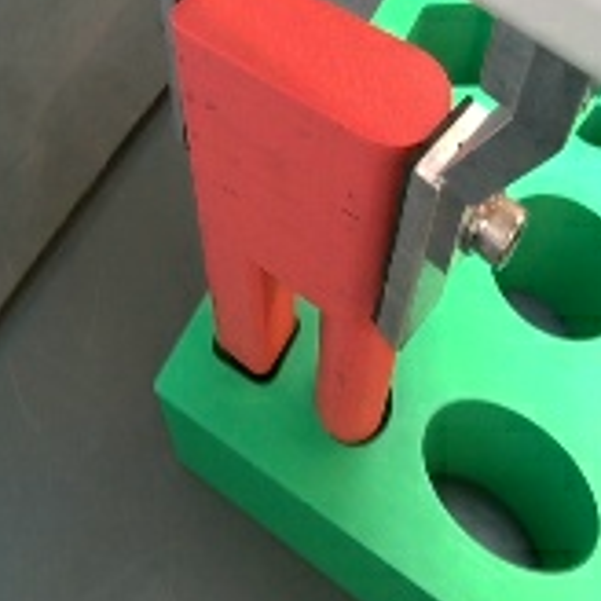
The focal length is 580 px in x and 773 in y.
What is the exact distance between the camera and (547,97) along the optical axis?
9.3cm

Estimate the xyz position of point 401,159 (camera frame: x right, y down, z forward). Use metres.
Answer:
(0.019, -0.021, 0.114)

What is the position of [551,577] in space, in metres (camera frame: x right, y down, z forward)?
(0.075, 0.062, 0.175)

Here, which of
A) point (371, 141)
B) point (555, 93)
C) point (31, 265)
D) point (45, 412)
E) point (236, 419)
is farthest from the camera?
point (31, 265)

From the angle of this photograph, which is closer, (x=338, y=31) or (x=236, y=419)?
(x=338, y=31)

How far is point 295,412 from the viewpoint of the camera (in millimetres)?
198

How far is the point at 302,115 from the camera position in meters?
0.119

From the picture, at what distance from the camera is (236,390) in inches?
7.93

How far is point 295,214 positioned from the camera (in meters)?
0.138

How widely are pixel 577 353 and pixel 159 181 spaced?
0.213m

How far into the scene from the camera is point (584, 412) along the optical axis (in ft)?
0.651

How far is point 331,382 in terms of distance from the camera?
0.173m

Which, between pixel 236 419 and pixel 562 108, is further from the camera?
pixel 236 419

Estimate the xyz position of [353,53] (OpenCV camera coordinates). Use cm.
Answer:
(1.1, -3.9, 12.2)

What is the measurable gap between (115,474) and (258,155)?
150 mm

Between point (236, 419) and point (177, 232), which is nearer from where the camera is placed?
point (236, 419)

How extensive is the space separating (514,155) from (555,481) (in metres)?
0.132

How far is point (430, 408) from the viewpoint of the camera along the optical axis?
0.199 m

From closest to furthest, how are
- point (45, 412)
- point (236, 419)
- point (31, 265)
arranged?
point (236, 419)
point (45, 412)
point (31, 265)

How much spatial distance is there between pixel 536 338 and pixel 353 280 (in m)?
0.102

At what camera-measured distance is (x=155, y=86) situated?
33.7 cm

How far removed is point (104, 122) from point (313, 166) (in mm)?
225

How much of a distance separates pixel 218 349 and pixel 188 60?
102 mm
